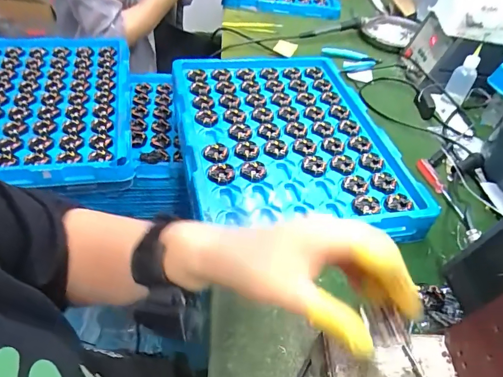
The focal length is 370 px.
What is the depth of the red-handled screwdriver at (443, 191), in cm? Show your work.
Edge pixels: (418, 160), (472, 228)
True span parallel to the image plane ≈ 11.6 cm
Span in the image = √((472 − 418)² + (228 − 160)²) = 87 px
Depth = focal length × true span / span in the image = 370 × 11.6 / 87 = 49.3 cm
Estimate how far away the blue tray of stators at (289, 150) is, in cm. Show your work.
Edge pixels: (185, 177), (437, 203)
True span parallel to the image plane ≈ 35.6 cm
Span in the image = √((437 − 185)² + (203 − 177)²) = 253 px
Depth = focal length × true span / span in the image = 370 × 35.6 / 253 = 52.1 cm
